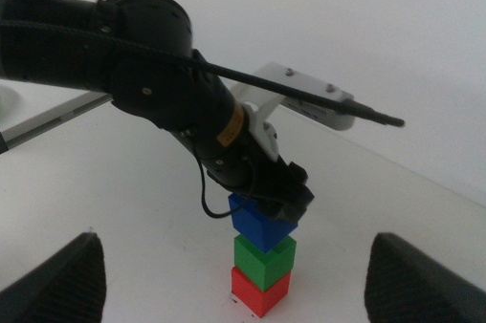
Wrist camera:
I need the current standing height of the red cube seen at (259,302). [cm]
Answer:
6.0
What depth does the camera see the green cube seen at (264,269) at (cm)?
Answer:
45.6
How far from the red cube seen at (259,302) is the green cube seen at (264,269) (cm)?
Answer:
6.9
